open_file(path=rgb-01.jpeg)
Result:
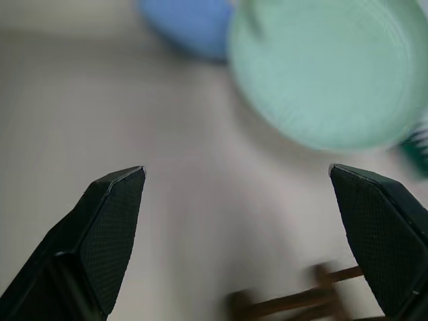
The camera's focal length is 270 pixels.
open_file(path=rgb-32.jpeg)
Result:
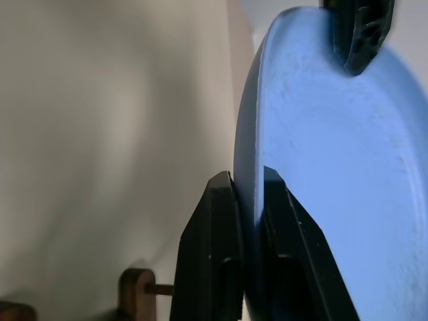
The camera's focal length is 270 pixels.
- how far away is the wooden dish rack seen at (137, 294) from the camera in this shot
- 19.4 cm
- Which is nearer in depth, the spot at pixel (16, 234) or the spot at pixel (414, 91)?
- the spot at pixel (16, 234)
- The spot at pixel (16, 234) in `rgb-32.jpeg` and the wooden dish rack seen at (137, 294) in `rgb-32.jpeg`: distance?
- 9.4 cm
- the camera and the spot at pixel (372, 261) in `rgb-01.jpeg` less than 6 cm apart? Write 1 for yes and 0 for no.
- 0
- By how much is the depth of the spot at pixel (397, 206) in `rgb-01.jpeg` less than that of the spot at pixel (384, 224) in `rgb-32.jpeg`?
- 9.3 cm
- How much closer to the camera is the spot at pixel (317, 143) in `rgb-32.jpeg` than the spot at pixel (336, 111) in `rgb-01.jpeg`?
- 12.0 cm
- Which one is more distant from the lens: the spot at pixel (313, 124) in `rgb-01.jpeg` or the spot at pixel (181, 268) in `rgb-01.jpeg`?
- the spot at pixel (313, 124) in `rgb-01.jpeg`
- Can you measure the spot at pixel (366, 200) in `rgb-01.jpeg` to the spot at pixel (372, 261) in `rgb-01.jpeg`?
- 1.7 cm
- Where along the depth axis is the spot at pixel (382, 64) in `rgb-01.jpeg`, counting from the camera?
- 25.7 cm
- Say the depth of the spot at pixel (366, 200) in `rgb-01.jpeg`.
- 7.8 cm
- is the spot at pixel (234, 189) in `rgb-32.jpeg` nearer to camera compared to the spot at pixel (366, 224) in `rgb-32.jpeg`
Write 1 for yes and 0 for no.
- 1
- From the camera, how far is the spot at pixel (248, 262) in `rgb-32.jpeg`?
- 6.7 cm
